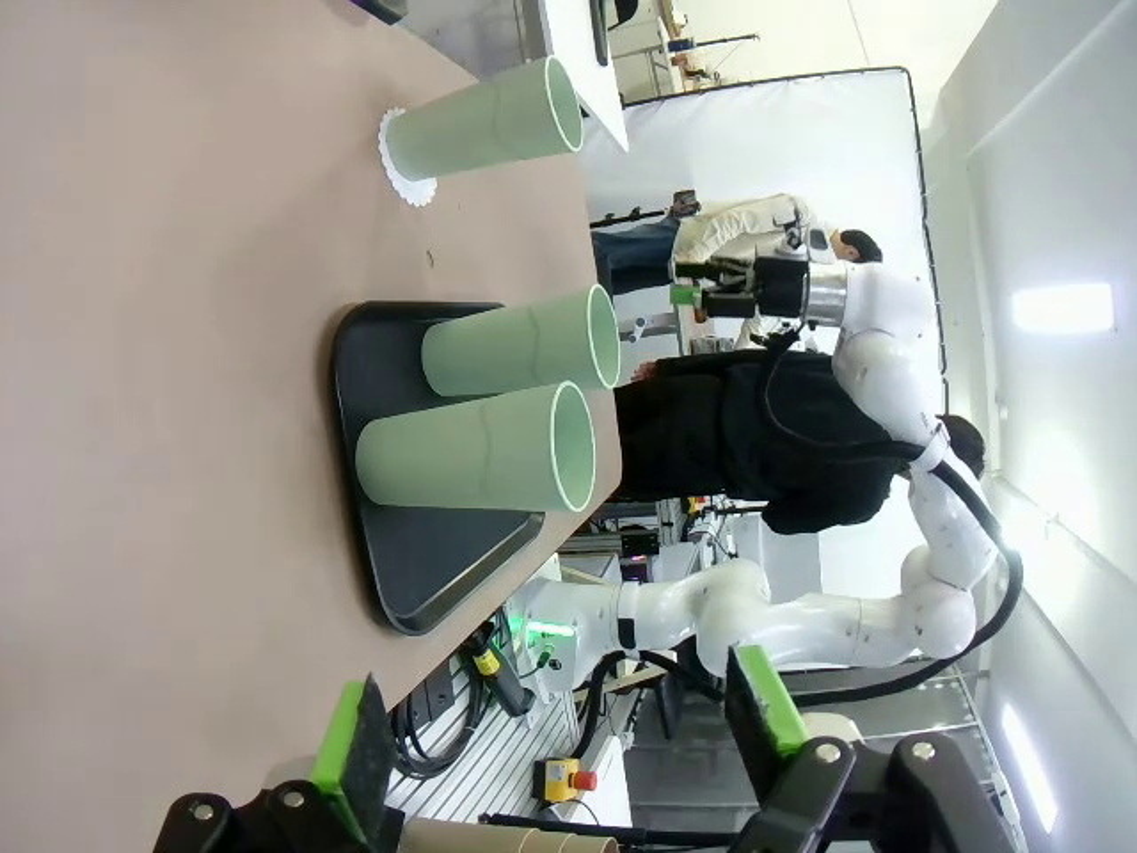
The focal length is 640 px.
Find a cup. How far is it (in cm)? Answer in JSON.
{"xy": [562, 338], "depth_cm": 48.0}
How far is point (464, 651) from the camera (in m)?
0.796
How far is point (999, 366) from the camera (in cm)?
372.0
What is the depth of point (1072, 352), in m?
2.855
